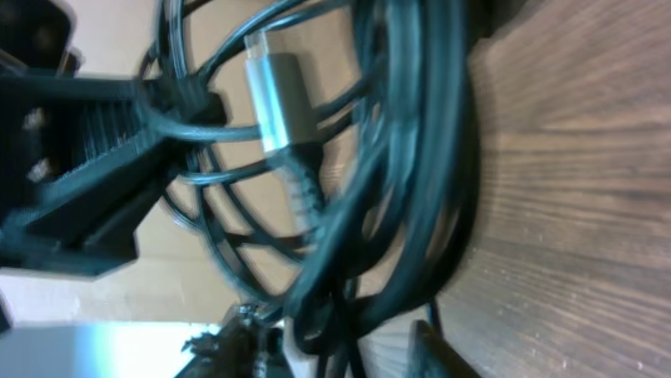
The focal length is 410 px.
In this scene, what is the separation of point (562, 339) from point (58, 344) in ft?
13.541

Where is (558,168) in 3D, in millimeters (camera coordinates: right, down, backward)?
(128, -12, -232)

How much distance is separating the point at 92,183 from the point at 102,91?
0.121ft

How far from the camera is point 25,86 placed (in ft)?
0.487

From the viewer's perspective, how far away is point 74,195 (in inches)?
5.39

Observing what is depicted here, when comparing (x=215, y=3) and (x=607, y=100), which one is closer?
(x=607, y=100)

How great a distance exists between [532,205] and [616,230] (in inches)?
2.23

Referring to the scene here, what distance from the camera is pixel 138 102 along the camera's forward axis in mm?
150

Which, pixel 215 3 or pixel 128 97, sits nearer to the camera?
pixel 128 97

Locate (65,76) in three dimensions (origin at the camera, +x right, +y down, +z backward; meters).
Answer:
(-0.101, -0.042, -0.152)

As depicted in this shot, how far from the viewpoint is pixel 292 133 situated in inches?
3.24

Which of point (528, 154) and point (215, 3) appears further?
point (215, 3)

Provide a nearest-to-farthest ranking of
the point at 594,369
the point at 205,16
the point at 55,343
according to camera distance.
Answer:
the point at 594,369 < the point at 205,16 < the point at 55,343

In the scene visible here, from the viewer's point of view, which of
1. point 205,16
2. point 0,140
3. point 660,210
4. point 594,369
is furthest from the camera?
point 205,16

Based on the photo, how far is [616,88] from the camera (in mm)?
201

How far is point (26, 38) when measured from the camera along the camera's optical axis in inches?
7.09

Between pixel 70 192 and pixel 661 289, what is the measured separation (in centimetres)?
23.7

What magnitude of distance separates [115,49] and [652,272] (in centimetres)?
97.0

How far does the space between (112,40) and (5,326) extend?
2.802ft

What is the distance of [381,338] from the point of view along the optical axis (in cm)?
43.8

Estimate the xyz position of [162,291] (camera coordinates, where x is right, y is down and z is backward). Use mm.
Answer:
(-383, 225, -898)

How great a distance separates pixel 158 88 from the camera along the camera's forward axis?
0.152 metres

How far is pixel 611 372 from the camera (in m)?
0.191
